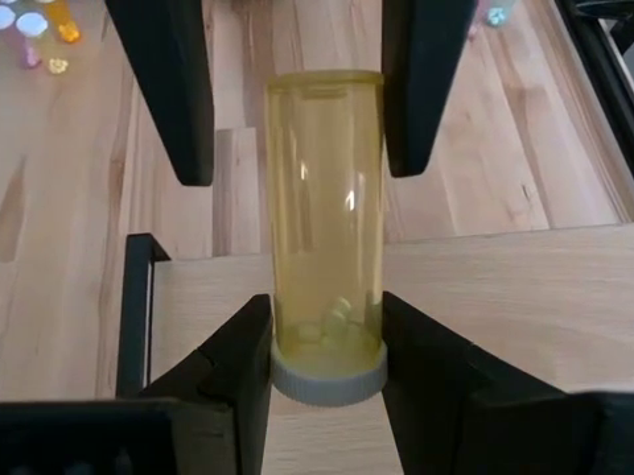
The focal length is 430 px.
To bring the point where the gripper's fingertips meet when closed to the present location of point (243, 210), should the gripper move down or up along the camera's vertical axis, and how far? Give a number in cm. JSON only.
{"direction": "up", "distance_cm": 4.4}

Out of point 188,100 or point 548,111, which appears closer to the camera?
point 188,100

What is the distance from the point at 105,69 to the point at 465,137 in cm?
39.5

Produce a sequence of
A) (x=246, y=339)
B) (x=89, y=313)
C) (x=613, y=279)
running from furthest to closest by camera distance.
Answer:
1. (x=89, y=313)
2. (x=613, y=279)
3. (x=246, y=339)

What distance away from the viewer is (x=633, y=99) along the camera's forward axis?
1.474 ft

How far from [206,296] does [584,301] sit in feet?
0.631

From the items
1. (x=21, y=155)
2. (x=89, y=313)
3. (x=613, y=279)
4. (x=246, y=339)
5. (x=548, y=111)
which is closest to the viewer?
(x=246, y=339)

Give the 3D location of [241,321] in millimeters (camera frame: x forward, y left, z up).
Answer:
(84, 15, -17)

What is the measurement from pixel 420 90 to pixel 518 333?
17.2 cm

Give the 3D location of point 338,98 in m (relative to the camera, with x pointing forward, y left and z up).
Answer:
(0.086, -0.004, 0.028)

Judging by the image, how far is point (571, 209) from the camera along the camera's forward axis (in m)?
0.417

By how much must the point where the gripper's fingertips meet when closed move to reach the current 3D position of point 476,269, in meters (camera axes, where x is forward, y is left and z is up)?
(0.120, -0.080, 0.002)

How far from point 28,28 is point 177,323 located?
384 mm

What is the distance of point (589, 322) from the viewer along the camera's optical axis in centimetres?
22.2

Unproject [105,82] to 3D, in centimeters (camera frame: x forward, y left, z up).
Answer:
(45.0, 23.3, 17.0)

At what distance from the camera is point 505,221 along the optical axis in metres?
0.409

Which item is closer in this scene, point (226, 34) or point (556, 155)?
point (556, 155)

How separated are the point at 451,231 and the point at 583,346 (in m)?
0.193

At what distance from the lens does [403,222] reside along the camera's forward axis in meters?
0.402

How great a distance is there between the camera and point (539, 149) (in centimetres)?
44.2

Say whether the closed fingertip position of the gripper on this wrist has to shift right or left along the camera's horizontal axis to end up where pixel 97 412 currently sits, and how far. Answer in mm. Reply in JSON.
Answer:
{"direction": "left", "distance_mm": 20}

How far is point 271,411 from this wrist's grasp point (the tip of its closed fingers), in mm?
110

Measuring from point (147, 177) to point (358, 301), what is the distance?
0.370m

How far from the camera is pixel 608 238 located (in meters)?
0.240

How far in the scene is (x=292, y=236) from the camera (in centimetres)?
9.0

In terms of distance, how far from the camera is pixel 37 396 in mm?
326

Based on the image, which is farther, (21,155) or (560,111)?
(560,111)
